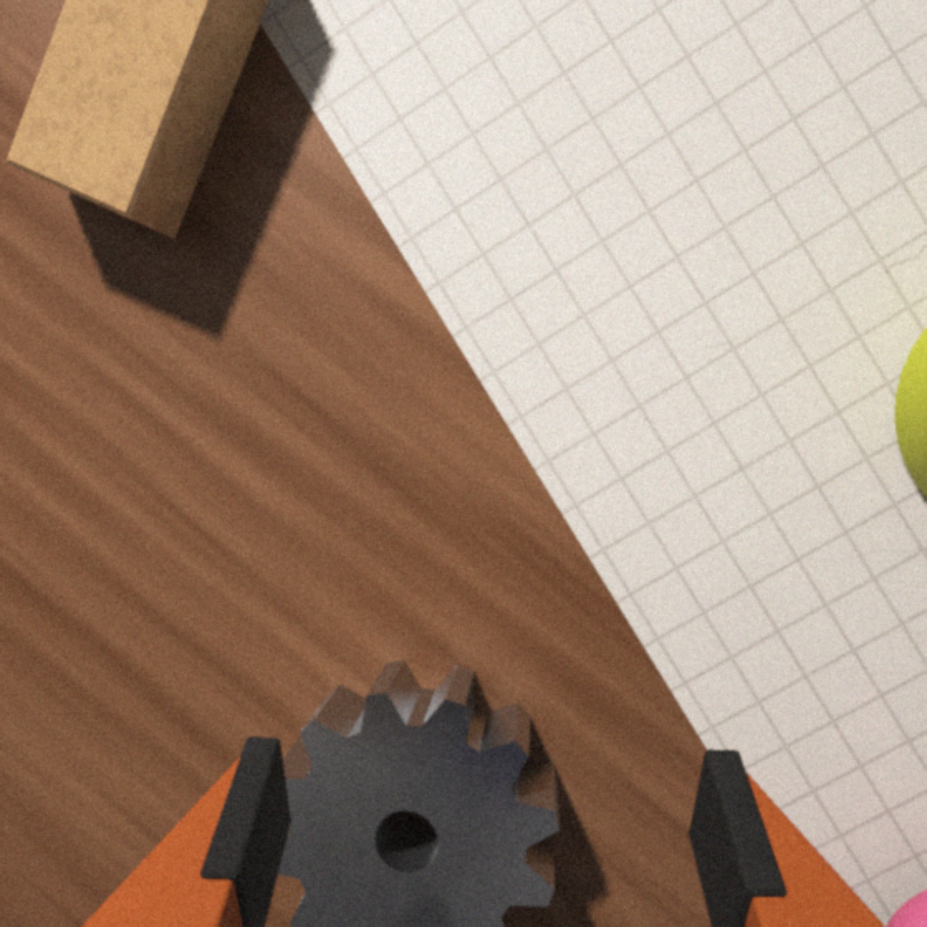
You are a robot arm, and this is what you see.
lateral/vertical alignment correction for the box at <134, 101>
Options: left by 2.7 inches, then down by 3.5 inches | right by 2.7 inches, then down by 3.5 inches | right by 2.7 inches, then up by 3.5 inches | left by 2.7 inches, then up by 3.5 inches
left by 2.7 inches, then up by 3.5 inches
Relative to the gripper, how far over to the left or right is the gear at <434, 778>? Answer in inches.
left by 0.4 inches
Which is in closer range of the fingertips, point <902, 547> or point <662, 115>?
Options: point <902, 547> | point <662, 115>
point <902, 547>
